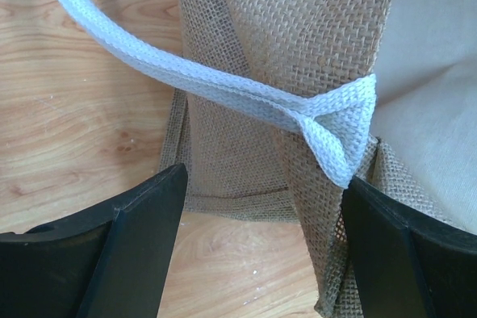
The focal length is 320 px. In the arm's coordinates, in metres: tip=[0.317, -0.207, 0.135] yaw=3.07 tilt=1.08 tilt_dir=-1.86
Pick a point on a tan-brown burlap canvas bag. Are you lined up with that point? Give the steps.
Tan-brown burlap canvas bag: at (307, 112)
Spot straight below the gripper: (244, 178)
Gap right in the picture ~ 0.002 m
Gap up in the picture ~ 0.023 m
Picture right, in the arm's axes = (cos(yaw), sin(yaw)) = (cos(3.07), sin(3.07)) = (-0.997, 0.072)
Picture up, in the arm's axes = (-sin(yaw), cos(yaw)) = (-0.072, -0.997)
Move = gap right * picture right + gap up * picture up = 0.002 * (-0.997, 0.072) + 0.023 * (-0.072, -0.997) = (-0.004, -0.023) m
Goal = tip + move = (0.317, -0.207) + (-0.004, -0.023) = (0.313, -0.230) m
Distance to move = sqrt((-0.004)**2 + (-0.023)**2) = 0.023 m
Lined up (within 0.02 m)? 0.023 >= 0.02, so no
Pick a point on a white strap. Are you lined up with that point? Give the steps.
White strap: at (332, 120)
Spot straight below the gripper: (244, 178)
Gap right in the picture ~ 0.012 m
Gap up in the picture ~ 0.020 m
Picture right, in the arm's axes = (cos(yaw), sin(yaw)) = (cos(3.07), sin(3.07)) = (-0.997, 0.072)
Picture up, in the arm's axes = (-sin(yaw), cos(yaw)) = (-0.072, -0.997)
Move = gap right * picture right + gap up * picture up = 0.012 * (-0.997, 0.072) + 0.020 * (-0.072, -0.997) = (-0.013, -0.019) m
Goal = tip + move = (0.317, -0.207) + (-0.013, -0.019) = (0.304, -0.226) m
Distance to move = sqrt((-0.013)**2 + (-0.019)**2) = 0.023 m
Lined up (within 0.02 m)? 0.023 >= 0.02, so no
